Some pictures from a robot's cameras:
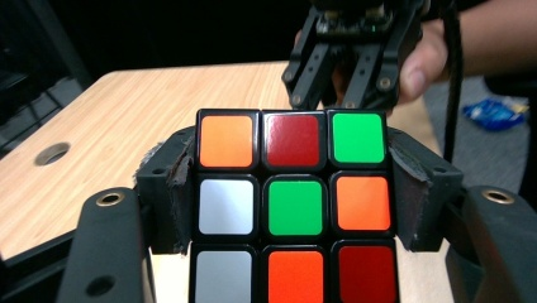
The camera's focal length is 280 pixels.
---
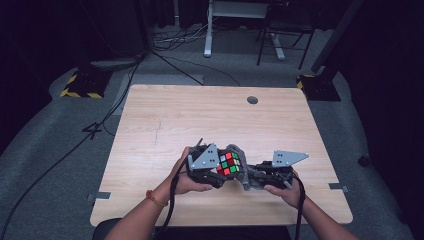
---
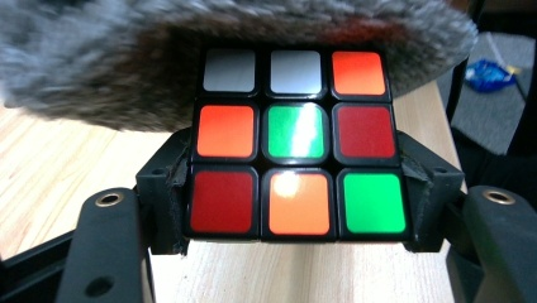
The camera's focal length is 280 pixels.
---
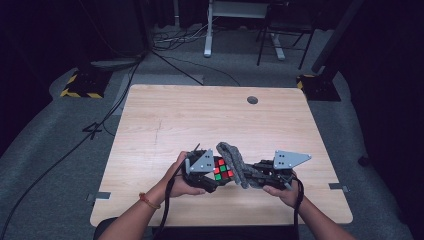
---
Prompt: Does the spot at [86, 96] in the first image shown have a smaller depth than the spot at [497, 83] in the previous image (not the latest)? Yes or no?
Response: yes

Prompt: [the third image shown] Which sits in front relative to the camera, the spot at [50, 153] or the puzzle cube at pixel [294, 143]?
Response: the puzzle cube at pixel [294, 143]

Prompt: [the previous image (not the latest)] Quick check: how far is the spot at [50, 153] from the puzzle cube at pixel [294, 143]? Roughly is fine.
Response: 320 mm

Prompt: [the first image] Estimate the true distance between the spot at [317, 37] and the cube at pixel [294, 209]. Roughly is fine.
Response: 145 mm

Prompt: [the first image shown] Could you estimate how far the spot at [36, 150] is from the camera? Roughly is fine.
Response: 418 mm

